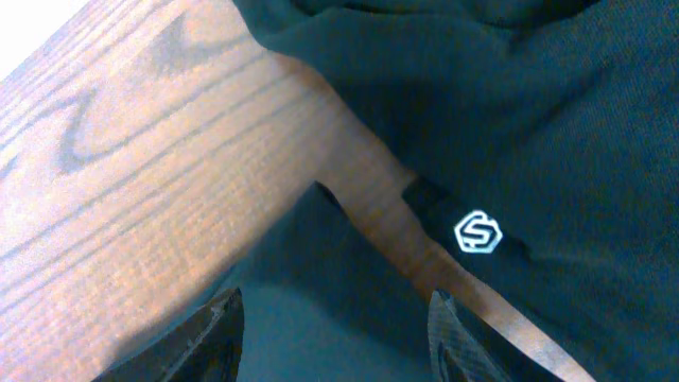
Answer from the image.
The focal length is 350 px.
Prompt: Should a planner that only sees the left half of the picture be able to grasp the black garment at pixel (512, 91)?
Response: No.

Prompt: Suppose the image is cut in two down the middle and only the right piece is saved. Is the part of the black garment at pixel (512, 91) in the saved piece?
Response: Yes.

